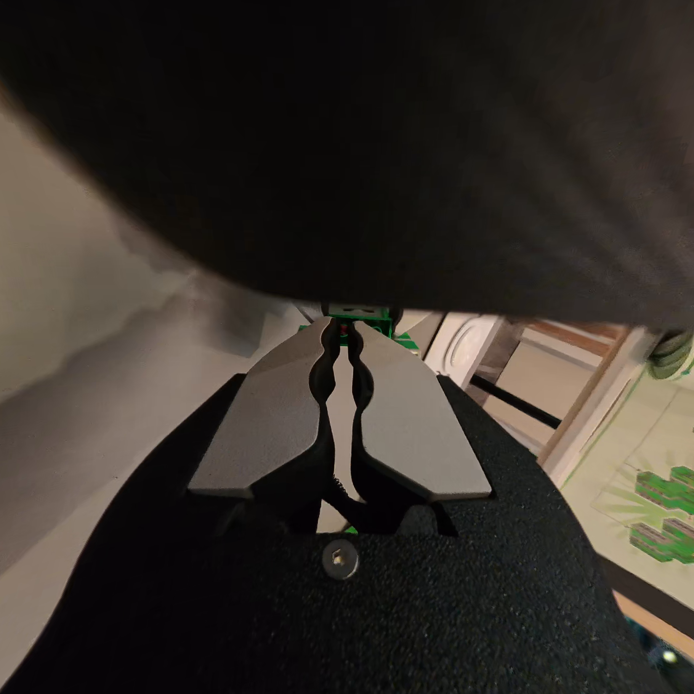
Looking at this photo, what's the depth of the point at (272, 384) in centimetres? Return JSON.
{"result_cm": 9.0}

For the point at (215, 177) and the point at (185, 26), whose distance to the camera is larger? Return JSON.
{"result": "point at (215, 177)"}

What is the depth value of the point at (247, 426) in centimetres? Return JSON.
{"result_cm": 7.7}

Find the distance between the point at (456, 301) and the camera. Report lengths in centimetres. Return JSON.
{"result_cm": 4.4}

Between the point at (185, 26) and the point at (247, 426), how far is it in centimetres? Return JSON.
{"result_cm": 7.4}

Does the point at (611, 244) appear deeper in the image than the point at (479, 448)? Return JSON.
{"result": false}

